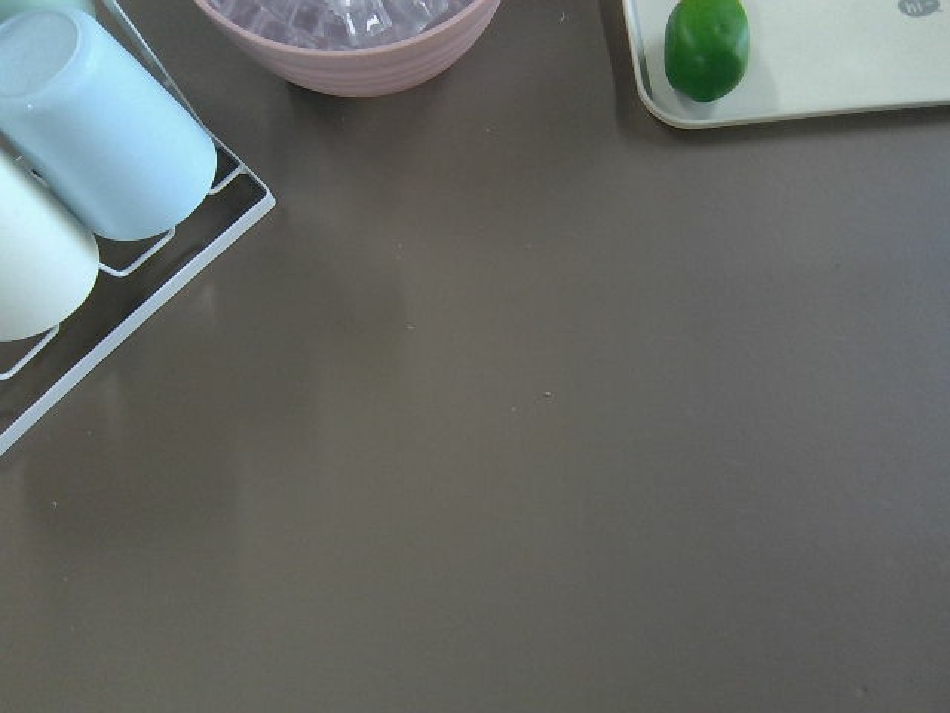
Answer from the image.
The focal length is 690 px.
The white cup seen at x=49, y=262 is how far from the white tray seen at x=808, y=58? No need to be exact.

roughly 461 millimetres

